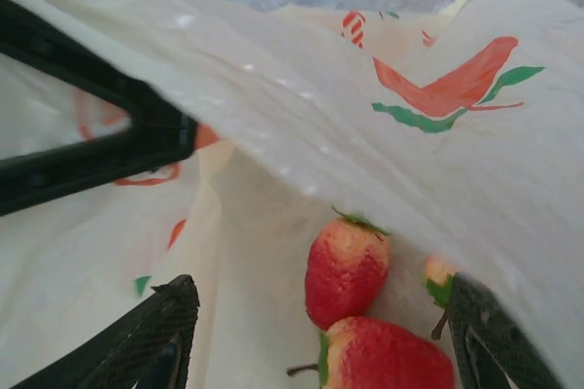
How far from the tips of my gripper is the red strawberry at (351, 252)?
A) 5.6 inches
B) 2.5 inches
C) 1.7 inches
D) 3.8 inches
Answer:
A
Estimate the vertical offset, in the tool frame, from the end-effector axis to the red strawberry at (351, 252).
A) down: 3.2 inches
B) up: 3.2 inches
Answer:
A
